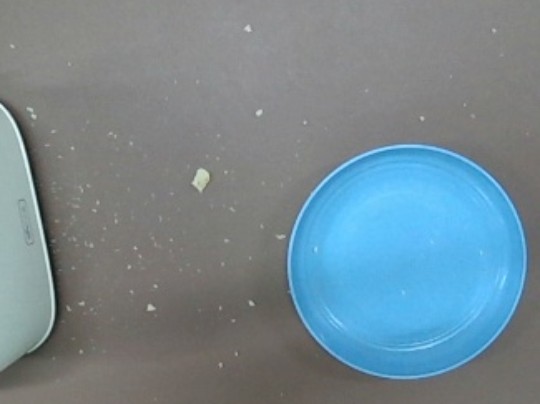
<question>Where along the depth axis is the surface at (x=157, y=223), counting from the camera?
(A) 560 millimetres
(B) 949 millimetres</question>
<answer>A</answer>
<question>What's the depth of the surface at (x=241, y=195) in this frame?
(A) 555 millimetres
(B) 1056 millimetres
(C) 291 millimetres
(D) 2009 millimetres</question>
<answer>A</answer>
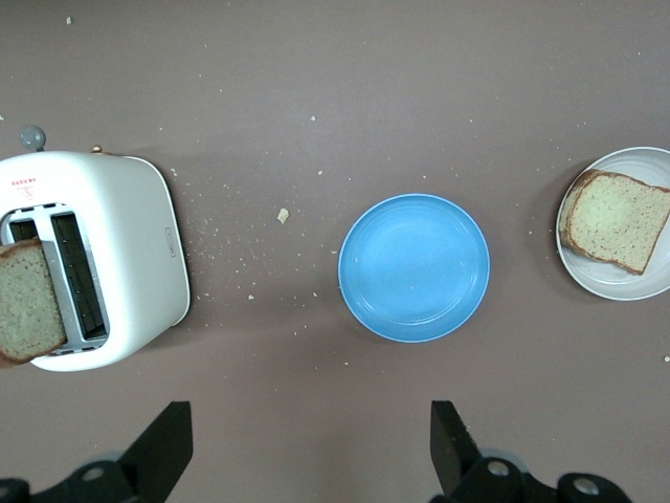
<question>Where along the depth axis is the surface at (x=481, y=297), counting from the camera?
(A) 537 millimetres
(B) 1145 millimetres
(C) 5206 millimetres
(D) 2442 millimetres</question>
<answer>A</answer>
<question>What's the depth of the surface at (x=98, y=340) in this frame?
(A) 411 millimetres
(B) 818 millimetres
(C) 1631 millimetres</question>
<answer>A</answer>
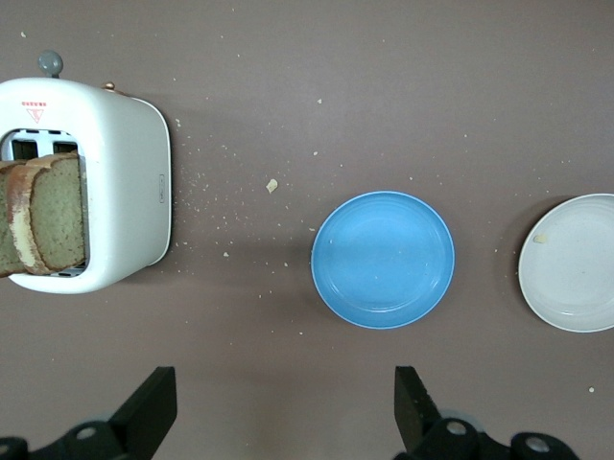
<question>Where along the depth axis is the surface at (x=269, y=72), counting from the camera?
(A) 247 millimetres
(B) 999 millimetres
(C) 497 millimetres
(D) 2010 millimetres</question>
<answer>C</answer>
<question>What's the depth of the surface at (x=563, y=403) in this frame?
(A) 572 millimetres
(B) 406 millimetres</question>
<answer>A</answer>
